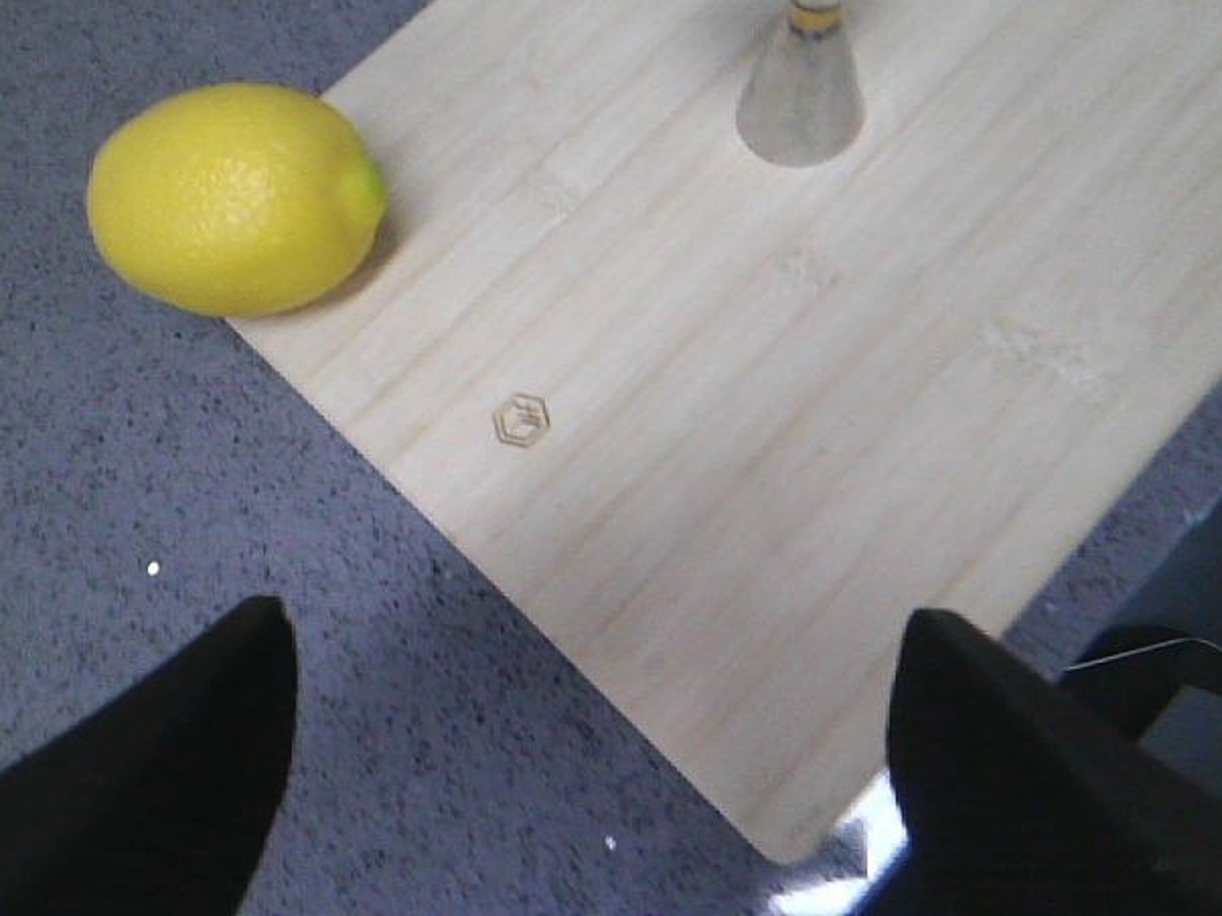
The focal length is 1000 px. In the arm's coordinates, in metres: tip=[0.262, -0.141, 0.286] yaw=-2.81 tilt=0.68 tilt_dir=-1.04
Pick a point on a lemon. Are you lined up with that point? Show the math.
Lemon: at (238, 197)
Spot straight below the gripper: (672, 695)
Offset right in the image ≈ -0.110 m
Offset up in the image ≈ 0.122 m
Image right, in the arm's axes = (cos(yaw), sin(yaw)) = (cos(-2.81), sin(-2.81)) = (-0.946, -0.326)
Image up, in the arm's axes = (-sin(yaw), cos(yaw)) = (0.326, -0.946)
Move = offset right × image right + offset up × image up = -0.110 × (-0.946, -0.326) + 0.122 × (0.326, -0.946) = (0.144, -0.080) m
New position = tip + move = (0.262, -0.141) + (0.144, -0.080) = (0.406, -0.221) m
Length of the move = √(0.144² + (-0.080)²) = 0.165 m
Lined up (within 0.02 m)? 0.165 ≥ 0.02, so no
